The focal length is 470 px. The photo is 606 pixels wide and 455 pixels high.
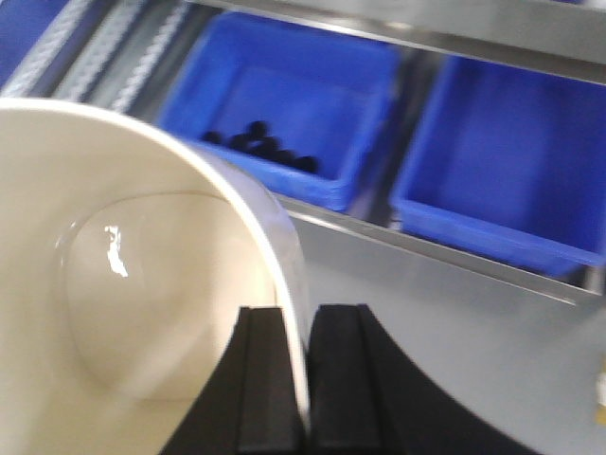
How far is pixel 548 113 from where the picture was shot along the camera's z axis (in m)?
1.04

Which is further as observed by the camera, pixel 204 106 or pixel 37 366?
pixel 204 106

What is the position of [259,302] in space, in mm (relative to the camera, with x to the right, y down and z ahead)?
(-16, 33, 170)

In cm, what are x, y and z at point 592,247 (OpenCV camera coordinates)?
(50.0, 6.5, 83.9)

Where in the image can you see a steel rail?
(426, 250)

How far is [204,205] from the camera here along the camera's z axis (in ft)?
0.57

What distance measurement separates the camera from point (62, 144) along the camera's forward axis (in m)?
0.12

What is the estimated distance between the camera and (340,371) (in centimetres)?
8.5

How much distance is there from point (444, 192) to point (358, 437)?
948 millimetres

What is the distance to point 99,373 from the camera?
0.18 meters

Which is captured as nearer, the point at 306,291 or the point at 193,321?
the point at 306,291

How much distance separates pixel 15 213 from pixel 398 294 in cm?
90.5

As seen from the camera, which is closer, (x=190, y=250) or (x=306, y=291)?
(x=306, y=291)

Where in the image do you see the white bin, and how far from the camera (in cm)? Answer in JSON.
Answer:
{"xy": [124, 285], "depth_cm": 18.1}

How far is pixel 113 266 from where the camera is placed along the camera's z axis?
0.590 ft

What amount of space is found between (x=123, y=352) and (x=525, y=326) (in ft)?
3.04

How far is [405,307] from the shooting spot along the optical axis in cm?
98.1

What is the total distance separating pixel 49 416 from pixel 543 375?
97.7 cm

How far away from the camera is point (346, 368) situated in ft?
0.28
